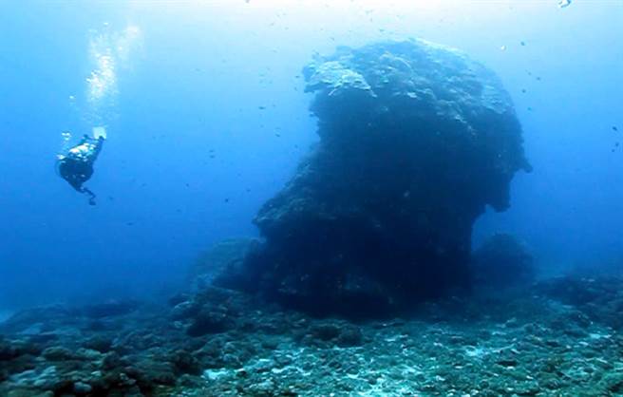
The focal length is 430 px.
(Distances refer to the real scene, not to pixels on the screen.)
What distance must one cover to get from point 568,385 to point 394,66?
1463cm

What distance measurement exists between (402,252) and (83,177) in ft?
43.8

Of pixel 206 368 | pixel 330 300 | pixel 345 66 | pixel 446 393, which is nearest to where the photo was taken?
pixel 446 393

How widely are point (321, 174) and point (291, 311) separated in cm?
599

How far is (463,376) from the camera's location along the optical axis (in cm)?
895

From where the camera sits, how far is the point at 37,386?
7.02m

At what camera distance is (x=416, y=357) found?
34.2ft

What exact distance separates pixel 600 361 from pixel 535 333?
253 centimetres

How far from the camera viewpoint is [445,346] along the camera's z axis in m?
11.3

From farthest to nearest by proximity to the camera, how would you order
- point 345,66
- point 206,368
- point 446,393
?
point 345,66, point 206,368, point 446,393

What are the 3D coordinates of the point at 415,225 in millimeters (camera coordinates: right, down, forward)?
(4152, 1081, 17203)

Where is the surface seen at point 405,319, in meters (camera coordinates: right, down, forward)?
(3.21, 4.11, 14.63)

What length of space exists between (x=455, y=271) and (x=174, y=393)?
13.4 m

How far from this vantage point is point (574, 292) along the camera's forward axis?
1812 centimetres

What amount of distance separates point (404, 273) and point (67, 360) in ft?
40.0

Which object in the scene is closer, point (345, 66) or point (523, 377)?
point (523, 377)

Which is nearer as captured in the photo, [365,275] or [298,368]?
[298,368]

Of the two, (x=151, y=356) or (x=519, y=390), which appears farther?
(x=151, y=356)

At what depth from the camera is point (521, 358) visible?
10.1 meters

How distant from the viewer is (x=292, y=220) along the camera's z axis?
1744cm

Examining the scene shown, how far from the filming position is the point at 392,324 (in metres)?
13.8

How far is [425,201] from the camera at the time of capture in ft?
58.5

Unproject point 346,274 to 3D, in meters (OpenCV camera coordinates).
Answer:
(1.31, 2.88, 16.23)
